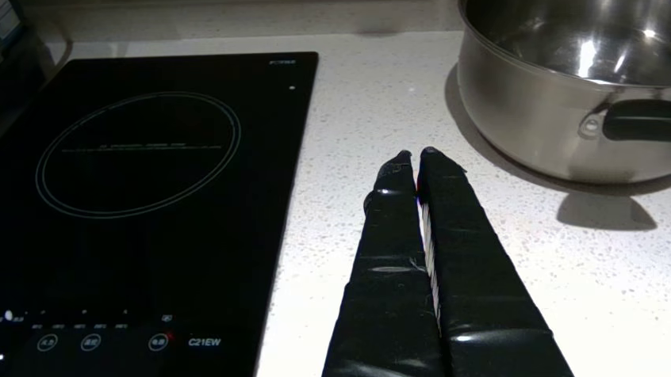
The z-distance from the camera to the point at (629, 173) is 33.2 cm.
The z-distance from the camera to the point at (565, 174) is 35.5 cm.
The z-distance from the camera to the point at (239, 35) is 58.1 cm.
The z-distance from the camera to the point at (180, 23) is 60.1 cm.
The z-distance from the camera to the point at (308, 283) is 33.9 cm.
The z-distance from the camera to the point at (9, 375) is 31.8 cm.
